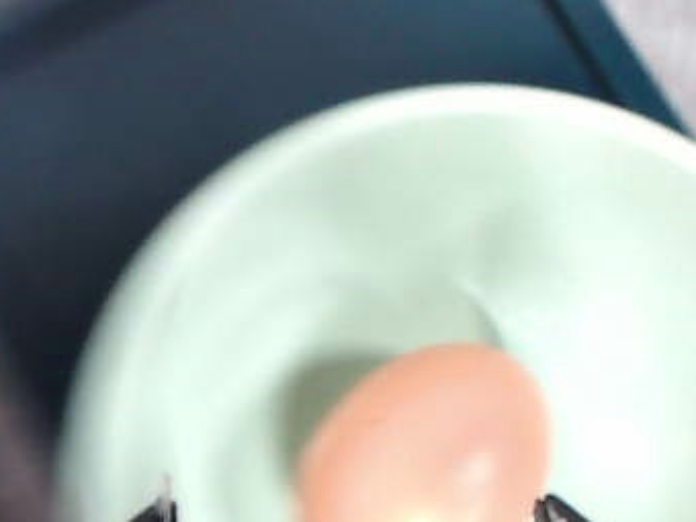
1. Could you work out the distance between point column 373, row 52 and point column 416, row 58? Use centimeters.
1.0 cm
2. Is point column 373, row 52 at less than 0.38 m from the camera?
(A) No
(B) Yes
B
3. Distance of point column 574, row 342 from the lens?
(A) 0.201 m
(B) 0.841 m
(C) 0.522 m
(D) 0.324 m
A
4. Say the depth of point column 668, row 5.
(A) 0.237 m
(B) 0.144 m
A
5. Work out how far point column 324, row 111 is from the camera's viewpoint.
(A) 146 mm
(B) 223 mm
B
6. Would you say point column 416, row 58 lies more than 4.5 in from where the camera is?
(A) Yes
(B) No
A
